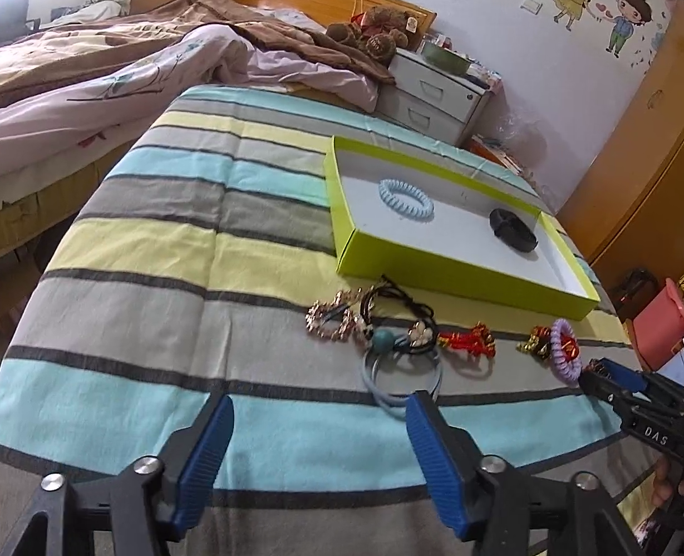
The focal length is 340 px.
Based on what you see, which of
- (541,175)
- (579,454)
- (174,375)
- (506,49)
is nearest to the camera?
(174,375)

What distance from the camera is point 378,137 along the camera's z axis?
16.56 inches

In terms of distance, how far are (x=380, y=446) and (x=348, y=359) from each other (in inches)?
1.92

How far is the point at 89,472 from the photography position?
0.09 m

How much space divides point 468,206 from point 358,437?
0.30m

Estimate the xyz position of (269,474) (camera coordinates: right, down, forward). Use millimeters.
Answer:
(-29, 79, 120)

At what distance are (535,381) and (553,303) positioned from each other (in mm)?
87

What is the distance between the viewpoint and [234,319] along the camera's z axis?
16.7 cm

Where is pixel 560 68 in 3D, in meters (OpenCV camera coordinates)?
(1.091, -1.065, 1.200)

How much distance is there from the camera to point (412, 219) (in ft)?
0.96

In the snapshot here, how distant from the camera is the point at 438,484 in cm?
7.9

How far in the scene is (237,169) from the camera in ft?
0.86

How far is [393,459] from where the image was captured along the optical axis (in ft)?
0.47

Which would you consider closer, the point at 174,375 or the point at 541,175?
the point at 174,375

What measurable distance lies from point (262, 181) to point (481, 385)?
0.22 meters

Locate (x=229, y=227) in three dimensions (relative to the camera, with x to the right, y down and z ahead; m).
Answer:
(-0.072, -0.033, 0.210)

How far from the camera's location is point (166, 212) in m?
0.20

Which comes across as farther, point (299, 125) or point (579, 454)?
point (299, 125)

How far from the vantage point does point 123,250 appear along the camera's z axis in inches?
6.54

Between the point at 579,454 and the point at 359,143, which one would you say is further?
the point at 359,143

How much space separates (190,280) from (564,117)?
185.3cm

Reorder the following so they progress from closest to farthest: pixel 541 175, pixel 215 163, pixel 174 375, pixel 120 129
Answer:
pixel 174 375 → pixel 215 163 → pixel 120 129 → pixel 541 175

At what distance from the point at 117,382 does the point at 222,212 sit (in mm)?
133
